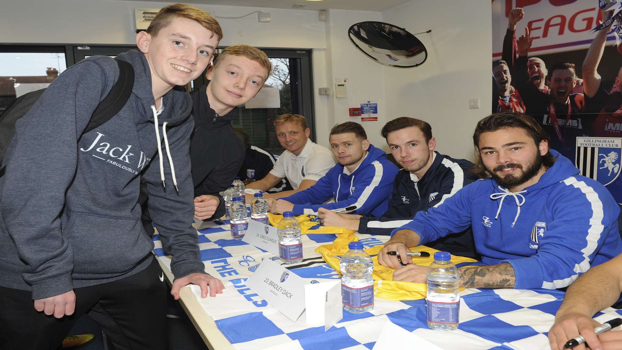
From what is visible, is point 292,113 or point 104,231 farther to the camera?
point 292,113

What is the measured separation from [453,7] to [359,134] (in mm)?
2624

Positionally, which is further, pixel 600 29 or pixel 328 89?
pixel 328 89

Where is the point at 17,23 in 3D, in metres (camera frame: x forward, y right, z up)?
(4.35, -2.86, 1.47)

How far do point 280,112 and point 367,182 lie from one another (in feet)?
10.1

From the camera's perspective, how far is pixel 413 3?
208 inches

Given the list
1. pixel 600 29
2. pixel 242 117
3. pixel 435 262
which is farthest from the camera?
pixel 242 117

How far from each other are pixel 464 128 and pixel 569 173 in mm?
3422

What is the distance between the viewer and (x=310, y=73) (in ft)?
18.8

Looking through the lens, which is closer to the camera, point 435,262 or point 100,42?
point 435,262

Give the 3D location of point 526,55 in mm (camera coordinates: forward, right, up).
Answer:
(4129, 1989, 1103)

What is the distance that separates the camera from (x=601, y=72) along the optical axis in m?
3.58

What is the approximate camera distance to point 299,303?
45.7 inches

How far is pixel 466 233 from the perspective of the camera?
7.41 ft

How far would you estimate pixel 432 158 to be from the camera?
253 cm

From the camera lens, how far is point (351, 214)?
2793 mm

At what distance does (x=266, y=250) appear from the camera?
74.0 inches

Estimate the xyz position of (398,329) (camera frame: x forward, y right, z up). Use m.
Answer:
(0.93, 0.18, -0.32)

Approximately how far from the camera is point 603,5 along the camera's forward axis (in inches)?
136

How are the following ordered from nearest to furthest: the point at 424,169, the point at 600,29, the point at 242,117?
the point at 424,169 < the point at 600,29 < the point at 242,117

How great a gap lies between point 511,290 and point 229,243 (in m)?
1.21

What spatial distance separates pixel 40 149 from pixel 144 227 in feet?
3.82

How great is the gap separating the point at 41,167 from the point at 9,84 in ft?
14.4
